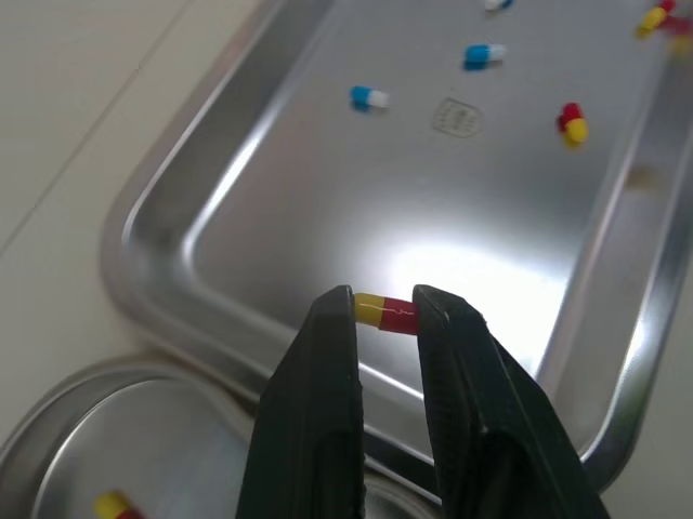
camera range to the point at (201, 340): 17.0 centimeters
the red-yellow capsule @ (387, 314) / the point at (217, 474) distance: 11.0 centimeters
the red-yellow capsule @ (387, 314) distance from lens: 9.3 centimeters
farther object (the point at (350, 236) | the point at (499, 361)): the point at (350, 236)
